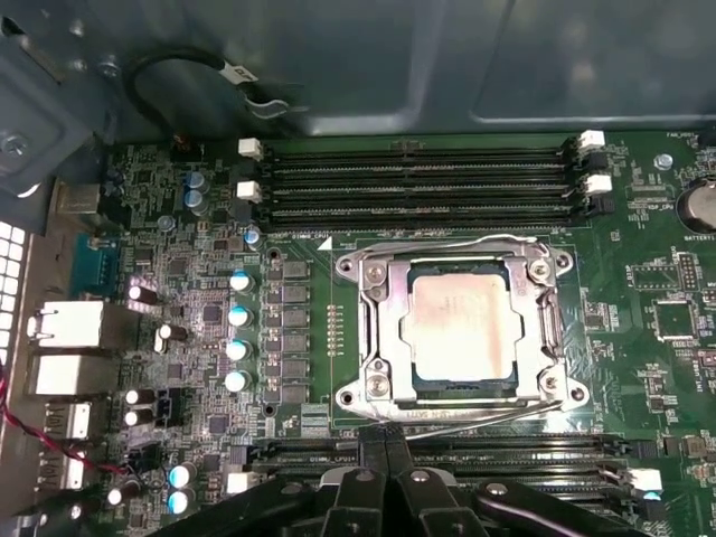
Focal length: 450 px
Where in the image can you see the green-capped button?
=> I can't tell, because I don't see any green-capped button.
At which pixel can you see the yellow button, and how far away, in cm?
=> I can't spot any yellow button.
